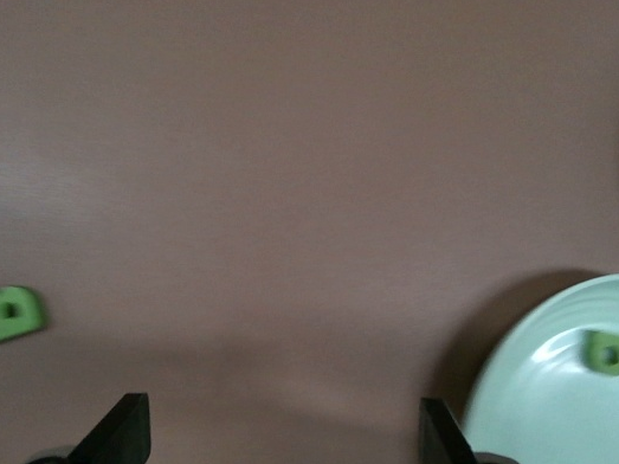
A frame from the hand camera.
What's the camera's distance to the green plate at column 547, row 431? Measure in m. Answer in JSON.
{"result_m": 0.252}
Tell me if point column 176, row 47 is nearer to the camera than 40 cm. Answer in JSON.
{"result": true}
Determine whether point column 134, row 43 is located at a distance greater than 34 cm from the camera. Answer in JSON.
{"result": false}
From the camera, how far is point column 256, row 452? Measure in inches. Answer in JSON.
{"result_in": 9.1}
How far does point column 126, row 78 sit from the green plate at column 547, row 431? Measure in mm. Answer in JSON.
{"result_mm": 298}
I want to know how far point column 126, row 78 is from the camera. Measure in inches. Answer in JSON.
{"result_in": 9.4}
